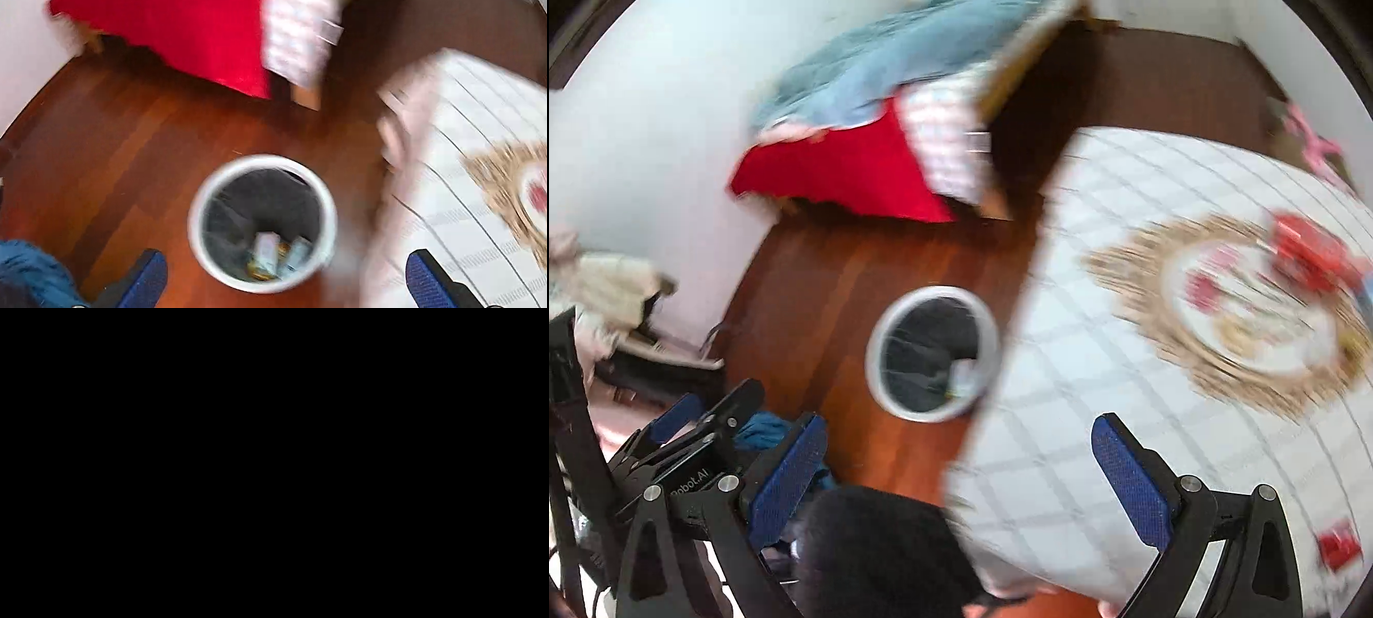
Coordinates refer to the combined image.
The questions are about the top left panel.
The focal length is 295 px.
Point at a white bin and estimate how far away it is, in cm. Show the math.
Position in the image: (206, 224)
Endpoints: (187, 224), (337, 224)
Span in the image = 337 - 187 = 150 px
Actual span ≈ 25.4 cm
Depth = focal length × actual span / span in the image = 295 × 25.4 / 150 = 50.0 cm
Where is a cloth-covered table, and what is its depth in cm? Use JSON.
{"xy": [475, 272], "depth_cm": 24.6}
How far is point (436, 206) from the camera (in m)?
0.293
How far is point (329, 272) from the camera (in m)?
0.671
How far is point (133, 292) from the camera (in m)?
0.084
